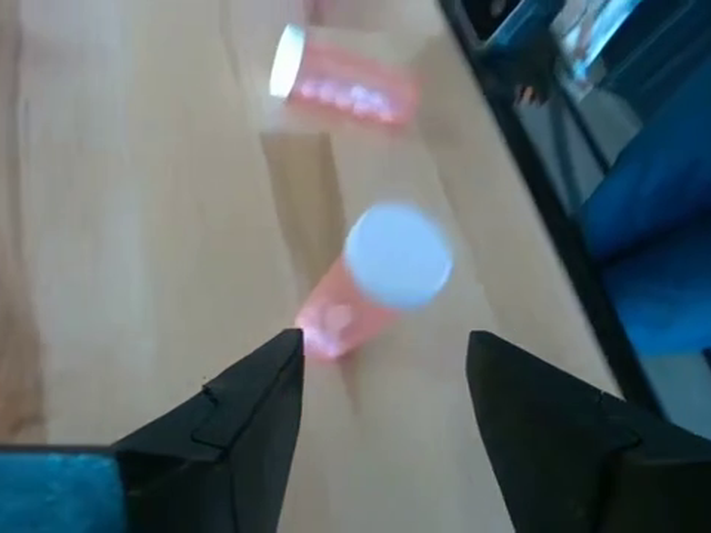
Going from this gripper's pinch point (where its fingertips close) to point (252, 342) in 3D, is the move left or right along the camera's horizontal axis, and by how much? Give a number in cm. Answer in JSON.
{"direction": "left", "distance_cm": 4.5}

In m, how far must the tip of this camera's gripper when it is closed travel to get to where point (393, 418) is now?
0.075

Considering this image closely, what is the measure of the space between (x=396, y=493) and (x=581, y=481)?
11.1cm

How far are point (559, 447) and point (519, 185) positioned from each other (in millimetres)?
207

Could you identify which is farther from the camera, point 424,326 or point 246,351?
point 424,326

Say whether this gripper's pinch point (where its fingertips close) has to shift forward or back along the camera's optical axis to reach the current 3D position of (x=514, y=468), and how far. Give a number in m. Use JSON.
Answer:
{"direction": "back", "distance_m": 0.025}

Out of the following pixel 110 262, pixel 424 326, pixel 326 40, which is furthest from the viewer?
pixel 326 40

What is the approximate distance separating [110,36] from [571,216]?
23.2cm

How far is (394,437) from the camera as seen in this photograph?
0.172 m

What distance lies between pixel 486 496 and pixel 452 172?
14.7 centimetres

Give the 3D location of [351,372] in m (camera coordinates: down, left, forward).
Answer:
(0.039, 0.001, 0.176)

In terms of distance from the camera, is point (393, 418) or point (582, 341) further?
point (582, 341)

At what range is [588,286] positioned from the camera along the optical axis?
0.243m

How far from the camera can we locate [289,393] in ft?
0.283

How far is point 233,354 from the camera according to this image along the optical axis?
6.39 inches

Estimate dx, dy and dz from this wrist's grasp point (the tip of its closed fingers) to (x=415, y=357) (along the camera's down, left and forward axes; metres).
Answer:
(0.016, -0.015, 0.080)

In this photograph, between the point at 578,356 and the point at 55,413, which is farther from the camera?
the point at 578,356

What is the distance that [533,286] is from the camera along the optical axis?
23.1cm

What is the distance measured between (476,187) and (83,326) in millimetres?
184

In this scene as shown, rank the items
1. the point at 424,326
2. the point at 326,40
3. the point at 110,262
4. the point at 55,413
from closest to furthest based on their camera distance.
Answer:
the point at 55,413 < the point at 110,262 < the point at 424,326 < the point at 326,40

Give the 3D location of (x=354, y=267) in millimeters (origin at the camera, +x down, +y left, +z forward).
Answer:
(0, 0, 116)

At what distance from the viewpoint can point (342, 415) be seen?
0.552 feet

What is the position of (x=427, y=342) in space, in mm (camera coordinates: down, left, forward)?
(31, -29, 195)

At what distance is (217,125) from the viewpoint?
0.199m

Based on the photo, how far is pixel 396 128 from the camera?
0.238 metres

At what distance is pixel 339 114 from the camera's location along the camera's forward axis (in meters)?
0.228

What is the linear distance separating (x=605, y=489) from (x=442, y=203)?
17.9cm
